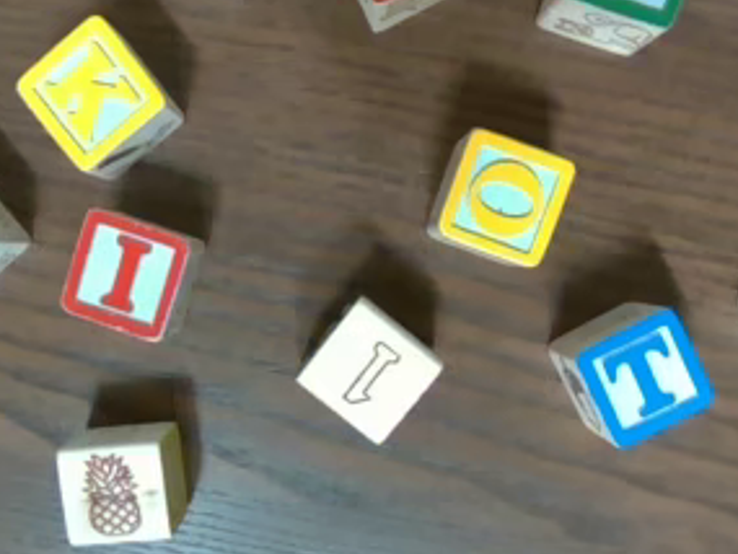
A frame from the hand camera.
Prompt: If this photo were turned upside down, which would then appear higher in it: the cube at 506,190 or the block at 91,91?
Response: the cube

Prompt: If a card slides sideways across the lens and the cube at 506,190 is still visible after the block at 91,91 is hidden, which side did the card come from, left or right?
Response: left

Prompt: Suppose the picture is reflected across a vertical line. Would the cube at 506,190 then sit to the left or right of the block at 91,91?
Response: left

